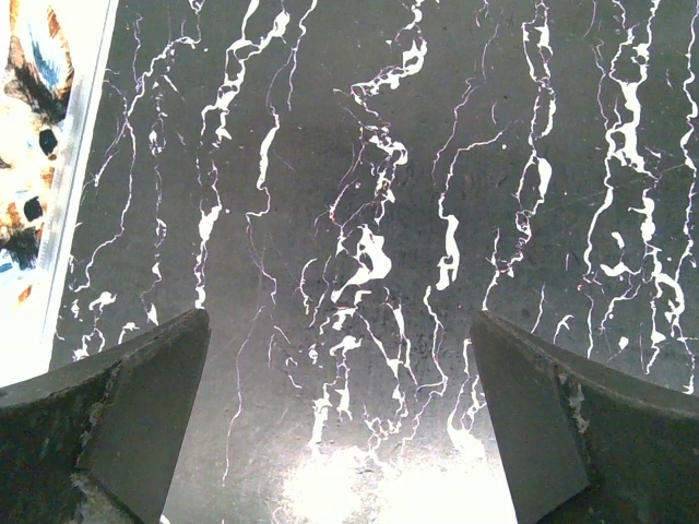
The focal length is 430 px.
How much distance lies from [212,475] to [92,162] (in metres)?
0.259

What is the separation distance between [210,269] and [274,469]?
15.2 cm

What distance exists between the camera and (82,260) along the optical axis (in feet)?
1.094

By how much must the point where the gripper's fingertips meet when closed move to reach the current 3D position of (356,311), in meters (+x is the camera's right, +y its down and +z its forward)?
(0.012, 0.014, 0.153)

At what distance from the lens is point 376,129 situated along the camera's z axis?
1.020 feet

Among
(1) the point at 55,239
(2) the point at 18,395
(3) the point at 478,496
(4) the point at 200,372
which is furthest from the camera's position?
(1) the point at 55,239

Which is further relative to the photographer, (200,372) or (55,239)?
(55,239)

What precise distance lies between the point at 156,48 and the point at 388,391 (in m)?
0.321

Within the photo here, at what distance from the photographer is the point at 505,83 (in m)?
0.301

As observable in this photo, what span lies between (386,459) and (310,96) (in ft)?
0.872

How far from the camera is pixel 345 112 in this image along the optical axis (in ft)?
1.033

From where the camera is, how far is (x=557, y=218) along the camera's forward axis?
0.289m

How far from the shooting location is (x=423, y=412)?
0.291m

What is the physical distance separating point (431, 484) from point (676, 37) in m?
0.345

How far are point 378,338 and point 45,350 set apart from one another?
0.260 metres

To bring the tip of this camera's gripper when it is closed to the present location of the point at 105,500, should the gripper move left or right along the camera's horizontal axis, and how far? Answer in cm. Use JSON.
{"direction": "left", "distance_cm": 4.7}

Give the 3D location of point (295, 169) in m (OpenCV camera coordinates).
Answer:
(-0.034, -0.071, 0.316)

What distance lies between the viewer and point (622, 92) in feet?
0.952

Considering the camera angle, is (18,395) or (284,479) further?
(284,479)

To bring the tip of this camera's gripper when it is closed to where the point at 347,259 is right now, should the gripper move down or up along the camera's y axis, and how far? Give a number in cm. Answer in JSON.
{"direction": "up", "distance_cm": 2.3}

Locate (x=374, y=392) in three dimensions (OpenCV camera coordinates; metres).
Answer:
(0.023, 0.088, 0.296)

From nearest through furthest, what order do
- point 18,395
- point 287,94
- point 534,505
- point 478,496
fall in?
point 18,395
point 534,505
point 478,496
point 287,94

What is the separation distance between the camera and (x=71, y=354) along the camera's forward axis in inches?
12.92

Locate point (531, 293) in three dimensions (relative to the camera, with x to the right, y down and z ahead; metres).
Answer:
(0.128, 0.018, 0.288)

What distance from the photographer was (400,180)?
1.002 feet

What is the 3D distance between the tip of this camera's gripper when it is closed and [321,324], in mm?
158

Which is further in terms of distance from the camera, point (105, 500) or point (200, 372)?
point (200, 372)
